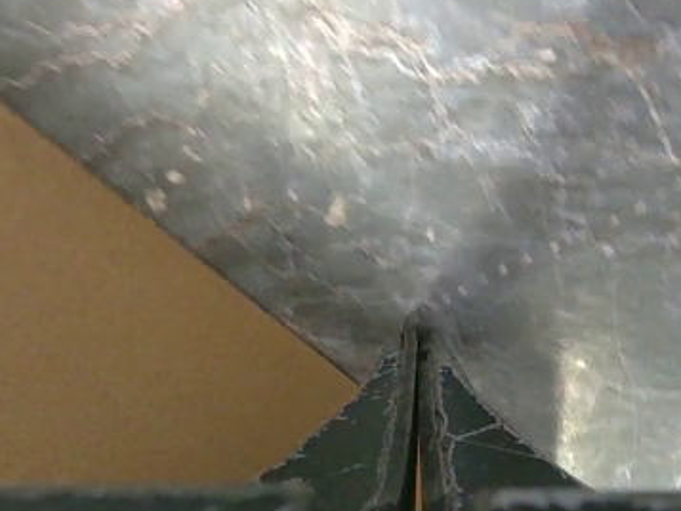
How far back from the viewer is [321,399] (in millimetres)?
152

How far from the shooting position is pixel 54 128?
0.479 feet

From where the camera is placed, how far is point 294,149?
0.133 m

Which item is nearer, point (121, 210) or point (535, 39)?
point (535, 39)

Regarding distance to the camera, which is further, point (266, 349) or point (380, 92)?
point (266, 349)

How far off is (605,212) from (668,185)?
1.1cm

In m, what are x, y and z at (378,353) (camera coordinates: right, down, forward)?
(0.008, 0.020, 0.155)

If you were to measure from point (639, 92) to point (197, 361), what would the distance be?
0.290 feet

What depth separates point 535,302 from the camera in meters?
0.136

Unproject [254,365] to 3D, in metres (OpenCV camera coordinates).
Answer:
(-0.016, 0.021, 0.146)

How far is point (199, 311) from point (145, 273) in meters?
0.012

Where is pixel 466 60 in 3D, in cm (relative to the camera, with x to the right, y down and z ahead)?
(1.9, -3.0, 11.4)

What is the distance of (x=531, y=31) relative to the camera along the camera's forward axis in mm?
108

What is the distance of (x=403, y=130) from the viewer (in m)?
0.124

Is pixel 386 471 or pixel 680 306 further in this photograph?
pixel 680 306

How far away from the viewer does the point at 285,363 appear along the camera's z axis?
0.498 feet

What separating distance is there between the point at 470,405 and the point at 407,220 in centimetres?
4.2

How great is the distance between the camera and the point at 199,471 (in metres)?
0.123

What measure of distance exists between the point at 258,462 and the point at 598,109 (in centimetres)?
8.2

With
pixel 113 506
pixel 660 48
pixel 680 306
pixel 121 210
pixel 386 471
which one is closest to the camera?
pixel 113 506

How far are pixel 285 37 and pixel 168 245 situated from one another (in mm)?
51

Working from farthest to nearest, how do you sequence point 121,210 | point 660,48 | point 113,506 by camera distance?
point 121,210 > point 660,48 > point 113,506

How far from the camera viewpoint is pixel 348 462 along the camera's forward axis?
84mm
